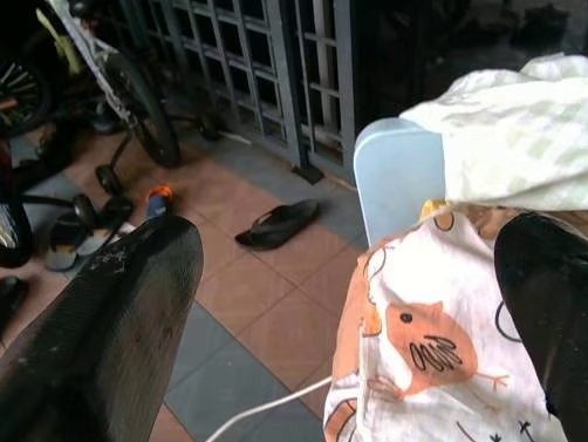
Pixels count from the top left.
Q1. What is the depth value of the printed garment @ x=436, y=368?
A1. Looks like 229 mm.

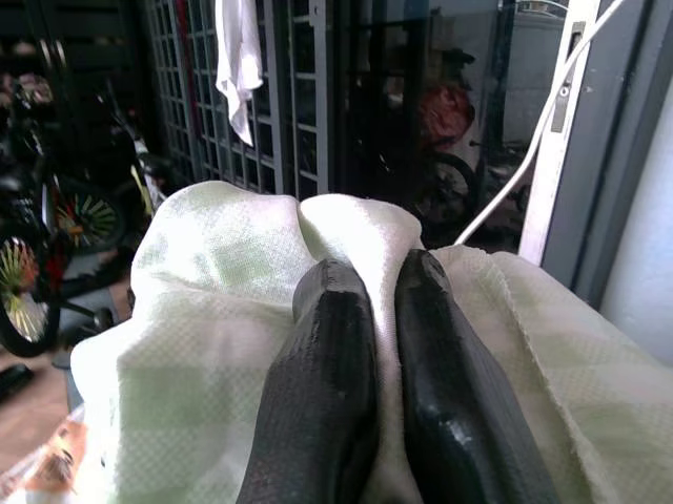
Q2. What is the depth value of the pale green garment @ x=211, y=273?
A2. Looks like 103 mm.

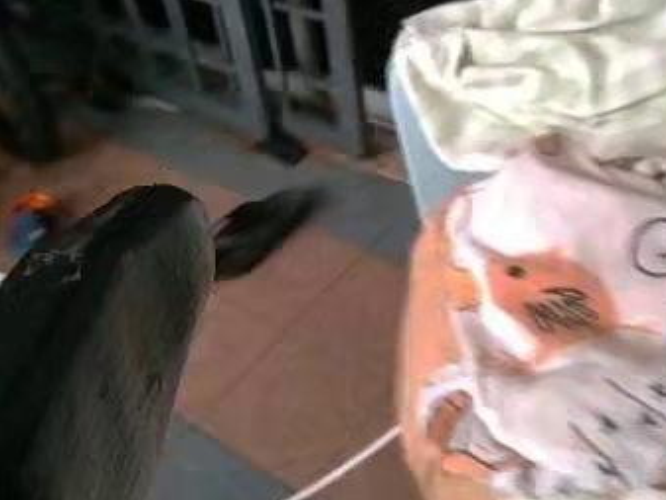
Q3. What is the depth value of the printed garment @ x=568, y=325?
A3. Looks like 287 mm.

